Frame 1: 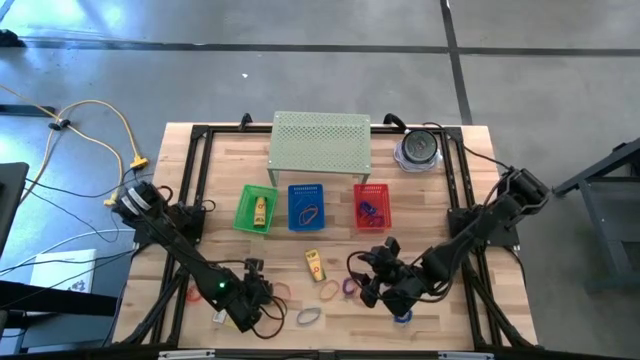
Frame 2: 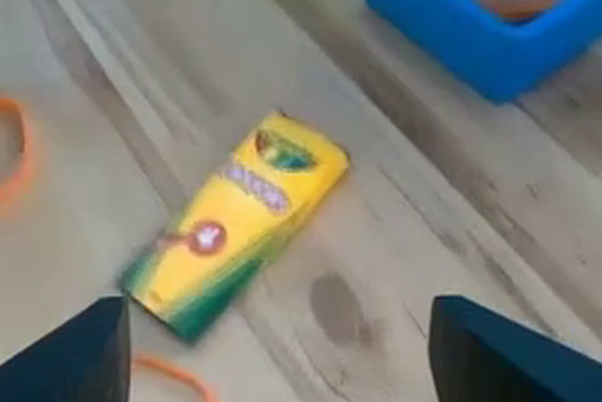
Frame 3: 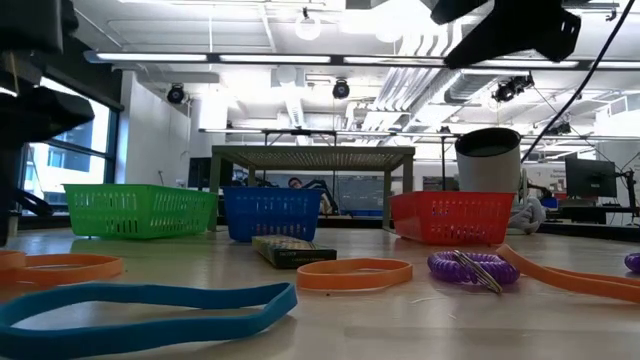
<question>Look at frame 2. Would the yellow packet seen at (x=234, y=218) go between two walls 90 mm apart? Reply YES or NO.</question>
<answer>YES</answer>
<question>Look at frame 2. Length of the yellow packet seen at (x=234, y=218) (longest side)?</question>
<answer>97 mm</answer>
